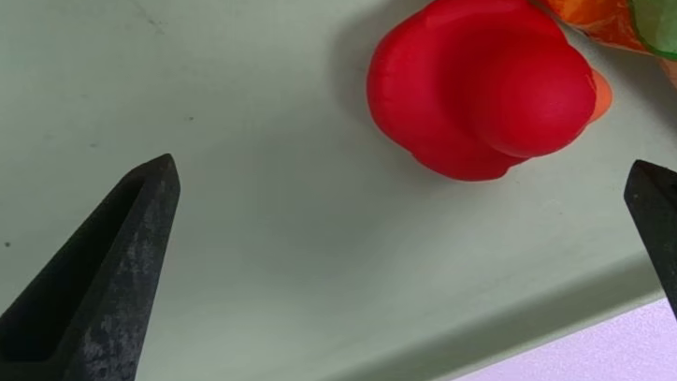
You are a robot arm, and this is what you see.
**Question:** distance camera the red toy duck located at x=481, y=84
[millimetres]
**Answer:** 127 millimetres

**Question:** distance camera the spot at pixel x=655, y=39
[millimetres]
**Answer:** 121 millimetres

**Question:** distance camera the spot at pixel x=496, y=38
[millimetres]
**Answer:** 129 millimetres

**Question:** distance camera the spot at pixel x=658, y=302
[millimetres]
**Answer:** 177 millimetres

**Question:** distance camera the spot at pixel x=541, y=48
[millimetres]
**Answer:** 123 millimetres

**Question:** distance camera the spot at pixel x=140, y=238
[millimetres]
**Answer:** 99 millimetres

